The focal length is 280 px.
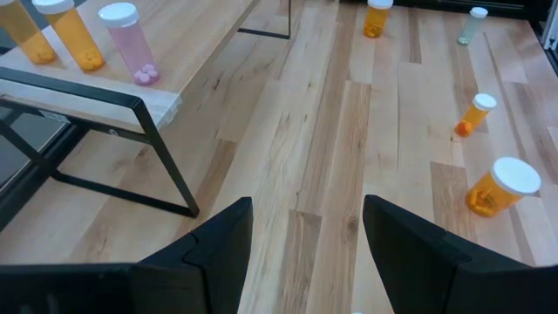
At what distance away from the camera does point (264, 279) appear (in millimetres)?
296

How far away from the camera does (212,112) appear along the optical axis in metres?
0.441

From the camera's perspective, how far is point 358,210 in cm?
34.4

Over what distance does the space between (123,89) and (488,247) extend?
1.359ft

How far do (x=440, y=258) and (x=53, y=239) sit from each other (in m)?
0.400

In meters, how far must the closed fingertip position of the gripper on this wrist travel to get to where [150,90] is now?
0.204

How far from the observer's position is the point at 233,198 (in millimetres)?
353

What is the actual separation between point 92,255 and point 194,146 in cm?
17.7

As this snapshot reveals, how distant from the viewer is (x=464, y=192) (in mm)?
359

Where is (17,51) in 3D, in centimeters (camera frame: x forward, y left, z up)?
(27.7, 26.1, 10.6)

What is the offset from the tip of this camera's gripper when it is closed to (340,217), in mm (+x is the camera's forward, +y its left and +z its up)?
(229, -60, -50)

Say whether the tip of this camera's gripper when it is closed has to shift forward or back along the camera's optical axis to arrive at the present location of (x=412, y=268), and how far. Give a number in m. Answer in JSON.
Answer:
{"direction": "back", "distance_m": 0.037}

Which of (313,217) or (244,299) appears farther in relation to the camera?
(313,217)

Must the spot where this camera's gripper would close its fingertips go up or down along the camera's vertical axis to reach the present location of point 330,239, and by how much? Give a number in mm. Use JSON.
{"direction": "down", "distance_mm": 72}

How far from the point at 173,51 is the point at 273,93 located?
206mm

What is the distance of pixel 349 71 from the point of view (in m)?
0.504

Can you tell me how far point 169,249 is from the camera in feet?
0.217

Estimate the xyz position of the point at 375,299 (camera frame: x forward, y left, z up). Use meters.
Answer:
(0.286, -0.095, -0.142)

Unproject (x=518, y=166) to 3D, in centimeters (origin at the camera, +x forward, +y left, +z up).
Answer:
(30.2, -25.5, -0.7)

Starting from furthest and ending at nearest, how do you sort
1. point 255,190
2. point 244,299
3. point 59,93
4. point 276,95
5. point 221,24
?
point 276,95
point 255,190
point 221,24
point 244,299
point 59,93

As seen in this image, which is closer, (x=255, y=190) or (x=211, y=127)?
(x=255, y=190)

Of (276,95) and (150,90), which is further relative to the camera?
(276,95)

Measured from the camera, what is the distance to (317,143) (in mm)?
405

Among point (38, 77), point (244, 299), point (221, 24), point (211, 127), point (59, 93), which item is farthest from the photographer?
point (211, 127)

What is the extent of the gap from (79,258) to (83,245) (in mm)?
15

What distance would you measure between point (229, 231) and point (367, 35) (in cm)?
59.3

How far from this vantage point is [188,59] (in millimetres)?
276
